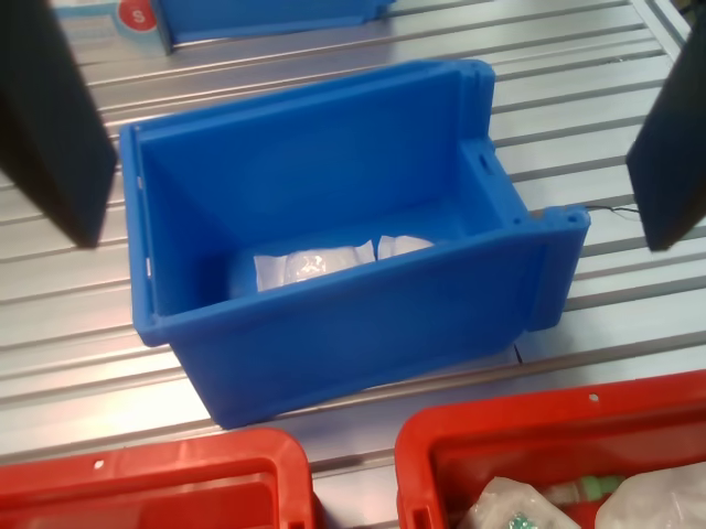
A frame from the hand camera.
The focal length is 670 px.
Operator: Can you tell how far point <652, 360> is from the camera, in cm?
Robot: approximately 41.8 centimeters
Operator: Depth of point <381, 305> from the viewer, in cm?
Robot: approximately 34.8 centimeters
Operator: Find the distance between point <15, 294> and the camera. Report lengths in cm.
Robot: approximately 48.5 centimeters
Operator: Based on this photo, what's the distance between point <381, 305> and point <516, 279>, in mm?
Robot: approximately 78 millimeters
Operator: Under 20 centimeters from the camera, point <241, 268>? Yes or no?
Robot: no
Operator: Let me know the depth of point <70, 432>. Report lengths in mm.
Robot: approximately 415 millimeters
